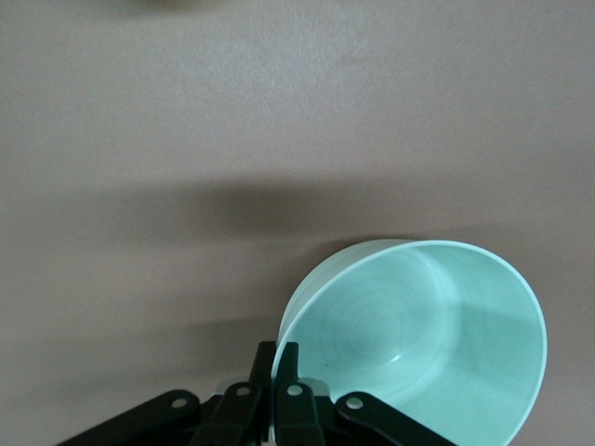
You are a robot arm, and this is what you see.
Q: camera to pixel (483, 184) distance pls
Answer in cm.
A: 16.8 centimeters
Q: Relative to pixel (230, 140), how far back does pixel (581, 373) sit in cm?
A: 4.3 centimeters
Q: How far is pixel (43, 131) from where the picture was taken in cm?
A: 15.3 centimeters
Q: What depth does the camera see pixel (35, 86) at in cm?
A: 14.8 centimeters
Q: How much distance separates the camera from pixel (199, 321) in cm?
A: 18.1 centimeters
